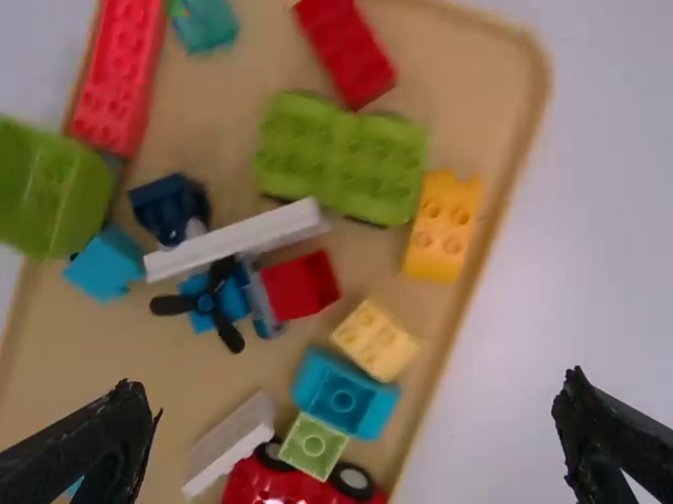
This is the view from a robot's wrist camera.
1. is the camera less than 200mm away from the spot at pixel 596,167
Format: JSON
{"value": false}
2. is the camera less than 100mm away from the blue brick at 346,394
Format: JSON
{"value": false}
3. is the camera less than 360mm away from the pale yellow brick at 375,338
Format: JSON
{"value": true}
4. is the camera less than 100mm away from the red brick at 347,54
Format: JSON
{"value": false}
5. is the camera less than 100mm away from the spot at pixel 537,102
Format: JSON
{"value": false}
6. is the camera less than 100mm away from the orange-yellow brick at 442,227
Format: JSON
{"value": false}
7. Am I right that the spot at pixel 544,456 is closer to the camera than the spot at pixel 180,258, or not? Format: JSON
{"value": false}
